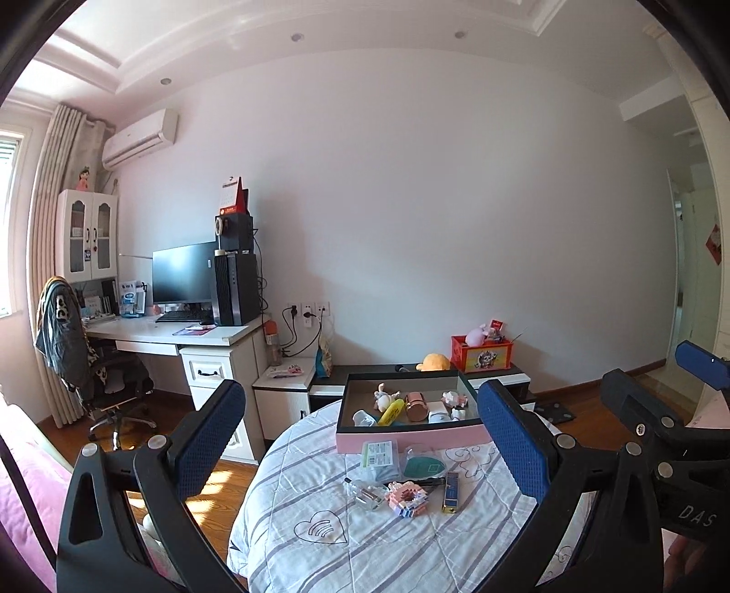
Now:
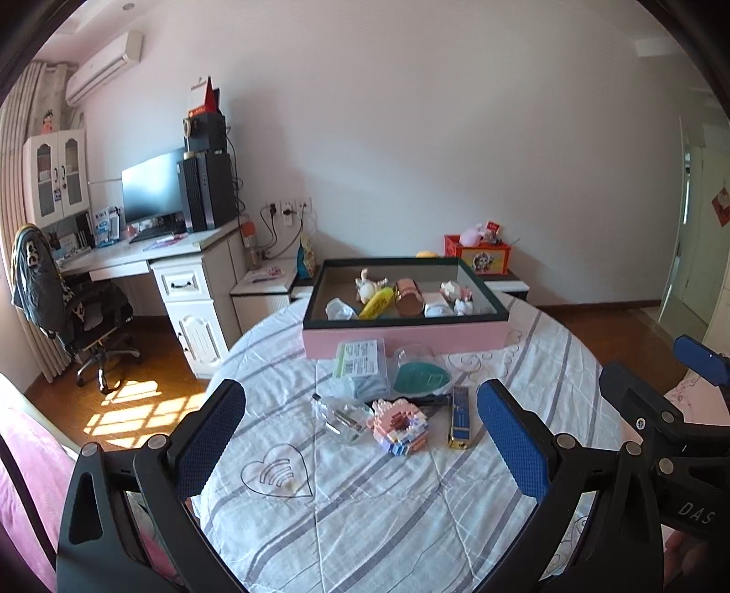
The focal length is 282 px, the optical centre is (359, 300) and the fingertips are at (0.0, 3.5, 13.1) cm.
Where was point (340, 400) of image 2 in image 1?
[365, 482]
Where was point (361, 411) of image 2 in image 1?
[380, 490]
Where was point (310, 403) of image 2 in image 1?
[342, 484]
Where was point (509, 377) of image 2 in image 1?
[492, 463]
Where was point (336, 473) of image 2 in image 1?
[363, 528]
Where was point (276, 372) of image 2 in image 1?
[315, 462]
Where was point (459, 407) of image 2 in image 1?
[450, 485]
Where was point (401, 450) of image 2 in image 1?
[408, 513]
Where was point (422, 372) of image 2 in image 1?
[424, 463]
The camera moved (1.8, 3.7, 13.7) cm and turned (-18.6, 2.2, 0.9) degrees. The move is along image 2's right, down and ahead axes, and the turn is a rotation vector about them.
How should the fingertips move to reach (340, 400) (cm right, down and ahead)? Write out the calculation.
Same point in image 1: (365, 482)
Lens distortion: too large to triangulate
Depth by eye ≈ 28.4 cm
Right of the camera ≈ -2.0 cm
Down from the camera ≈ 10.5 cm
Offset = (right, down, depth) − fingertips = (-2.0, 10.5, 28.4) − (0.0, 3.5, 13.1) = (-2.0, 7.0, 15.3) cm
Would the fingertips close on that exact spot? no
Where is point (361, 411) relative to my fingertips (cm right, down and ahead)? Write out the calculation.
Same point in image 1: (380, 490)
Lens distortion: too large to triangulate
Depth by eye ≈ 27.3 cm
Right of the camera ≈ 0.2 cm
Down from the camera ≈ 11.4 cm
Offset = (right, down, depth) − fingertips = (0.2, 11.4, 27.3) − (0.0, 3.5, 13.1) = (0.2, 7.9, 14.2) cm
Would the fingertips close on that exact spot? no
